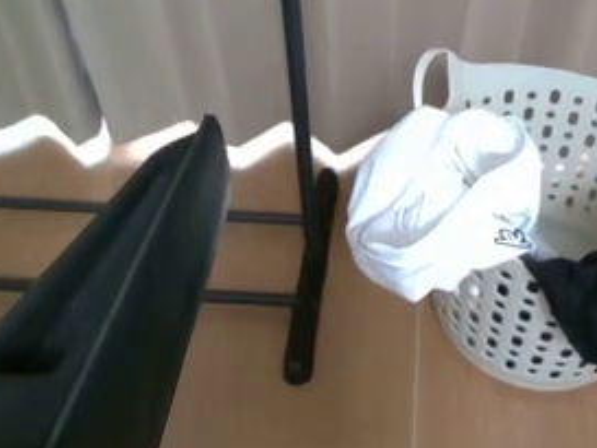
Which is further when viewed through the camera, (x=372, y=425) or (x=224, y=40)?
(x=224, y=40)

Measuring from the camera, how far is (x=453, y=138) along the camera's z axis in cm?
83.7

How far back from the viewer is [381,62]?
1229 mm

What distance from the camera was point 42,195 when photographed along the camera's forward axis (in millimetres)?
1371

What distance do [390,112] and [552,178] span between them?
1.105 feet

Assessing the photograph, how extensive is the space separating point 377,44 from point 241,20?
22.4cm

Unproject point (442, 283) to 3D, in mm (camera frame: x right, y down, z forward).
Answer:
(160, 66, 797)

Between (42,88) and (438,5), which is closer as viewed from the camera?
(438,5)

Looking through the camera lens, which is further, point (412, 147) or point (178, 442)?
point (178, 442)

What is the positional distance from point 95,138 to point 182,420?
1.977 feet

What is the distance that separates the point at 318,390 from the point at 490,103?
19.36 inches

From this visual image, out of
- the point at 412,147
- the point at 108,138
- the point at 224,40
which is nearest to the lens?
the point at 412,147

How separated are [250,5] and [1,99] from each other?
523mm

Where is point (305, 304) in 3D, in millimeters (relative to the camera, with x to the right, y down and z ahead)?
(12, 122, 1134)

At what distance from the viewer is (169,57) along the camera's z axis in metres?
1.29

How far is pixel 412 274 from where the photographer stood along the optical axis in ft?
2.60

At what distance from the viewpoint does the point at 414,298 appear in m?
0.82

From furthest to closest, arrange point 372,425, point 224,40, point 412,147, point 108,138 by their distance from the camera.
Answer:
point 108,138 > point 224,40 > point 372,425 > point 412,147

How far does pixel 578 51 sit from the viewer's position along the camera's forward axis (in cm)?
110.6

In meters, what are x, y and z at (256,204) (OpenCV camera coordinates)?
(-0.072, -0.038, 1.325)

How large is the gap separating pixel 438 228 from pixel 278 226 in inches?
21.20

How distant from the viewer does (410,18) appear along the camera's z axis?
45.68 inches

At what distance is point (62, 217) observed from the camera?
1327 millimetres
